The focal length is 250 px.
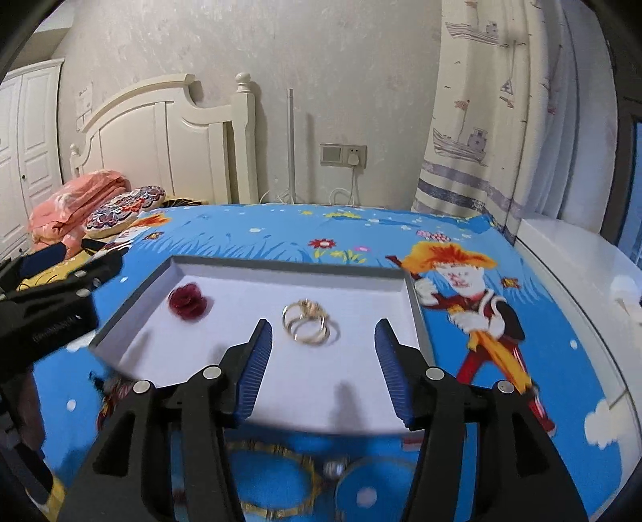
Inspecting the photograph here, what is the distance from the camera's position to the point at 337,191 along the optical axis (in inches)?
37.64

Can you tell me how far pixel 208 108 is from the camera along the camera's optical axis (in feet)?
2.57

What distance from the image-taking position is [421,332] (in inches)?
7.40

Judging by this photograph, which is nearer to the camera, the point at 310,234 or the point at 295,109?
the point at 310,234

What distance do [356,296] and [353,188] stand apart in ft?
2.50

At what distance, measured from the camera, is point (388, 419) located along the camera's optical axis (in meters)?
0.15

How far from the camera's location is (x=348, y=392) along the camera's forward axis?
169mm

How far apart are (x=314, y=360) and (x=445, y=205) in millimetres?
570

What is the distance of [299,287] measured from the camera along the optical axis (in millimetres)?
274

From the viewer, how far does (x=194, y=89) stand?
776mm

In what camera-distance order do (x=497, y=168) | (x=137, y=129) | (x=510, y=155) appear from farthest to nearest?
(x=137, y=129) → (x=497, y=168) → (x=510, y=155)

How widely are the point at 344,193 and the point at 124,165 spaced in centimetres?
120.7

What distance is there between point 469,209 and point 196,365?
68.2 cm

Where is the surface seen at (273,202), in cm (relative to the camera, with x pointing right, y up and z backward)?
(-21.0, 26.9, -101.6)

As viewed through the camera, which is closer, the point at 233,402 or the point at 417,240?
the point at 233,402

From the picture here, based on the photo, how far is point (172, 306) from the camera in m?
0.22

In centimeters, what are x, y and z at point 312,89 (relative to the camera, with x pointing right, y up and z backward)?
(-4.0, 65.5, -75.6)
